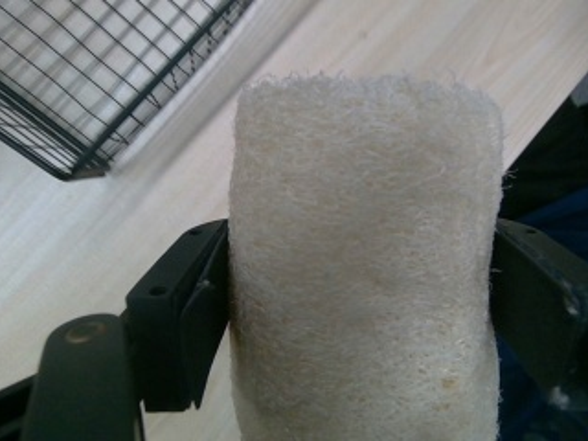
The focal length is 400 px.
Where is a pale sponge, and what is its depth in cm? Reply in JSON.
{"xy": [366, 182], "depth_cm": 7.2}
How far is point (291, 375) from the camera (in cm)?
7.9
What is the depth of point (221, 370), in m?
0.266
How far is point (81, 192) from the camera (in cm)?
22.5
